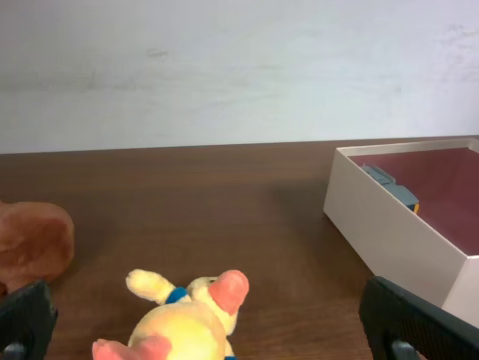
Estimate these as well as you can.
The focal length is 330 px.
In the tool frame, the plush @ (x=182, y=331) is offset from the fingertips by 0.017 meters to the left, 0.103 meters down and 0.070 meters forward.
